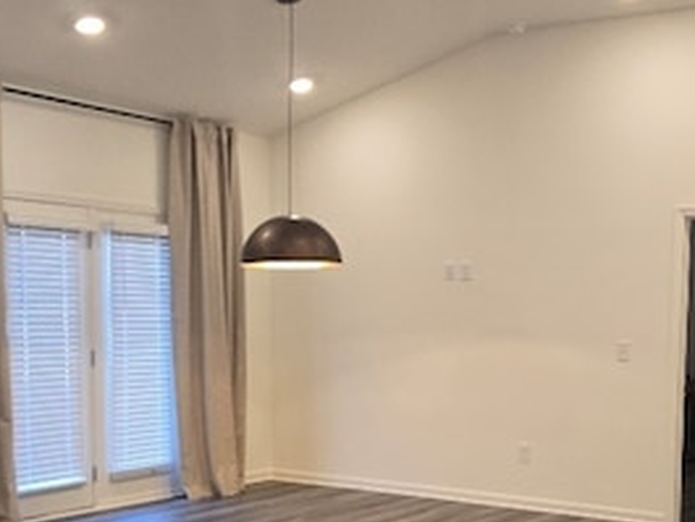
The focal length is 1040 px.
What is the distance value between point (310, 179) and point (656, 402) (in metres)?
3.43

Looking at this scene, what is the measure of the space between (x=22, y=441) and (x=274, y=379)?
231 cm

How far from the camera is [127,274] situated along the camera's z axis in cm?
783

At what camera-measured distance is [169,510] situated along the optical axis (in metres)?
7.58

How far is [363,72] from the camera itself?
7893mm

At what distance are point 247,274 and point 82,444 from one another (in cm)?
195

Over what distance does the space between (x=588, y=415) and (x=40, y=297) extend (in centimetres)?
380

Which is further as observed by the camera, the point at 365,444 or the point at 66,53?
the point at 365,444

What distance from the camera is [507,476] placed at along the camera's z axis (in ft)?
24.3

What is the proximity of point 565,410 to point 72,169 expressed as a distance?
379 centimetres

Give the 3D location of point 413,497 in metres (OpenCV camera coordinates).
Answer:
(0.50, 1.82, 7.86)

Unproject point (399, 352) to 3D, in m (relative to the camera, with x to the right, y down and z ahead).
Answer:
(0.41, 0.72, 8.04)

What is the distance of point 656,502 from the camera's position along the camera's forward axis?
6.66 meters

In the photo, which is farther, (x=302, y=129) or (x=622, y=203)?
(x=302, y=129)

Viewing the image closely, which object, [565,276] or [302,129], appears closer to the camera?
[565,276]

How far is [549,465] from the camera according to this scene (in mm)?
7190

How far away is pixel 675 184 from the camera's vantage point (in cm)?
674

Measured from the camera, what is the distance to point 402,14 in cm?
705

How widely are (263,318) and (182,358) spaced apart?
1.04 m

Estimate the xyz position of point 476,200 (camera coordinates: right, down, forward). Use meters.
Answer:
(0.95, -0.43, 7.66)

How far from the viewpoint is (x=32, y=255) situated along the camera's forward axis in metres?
7.27
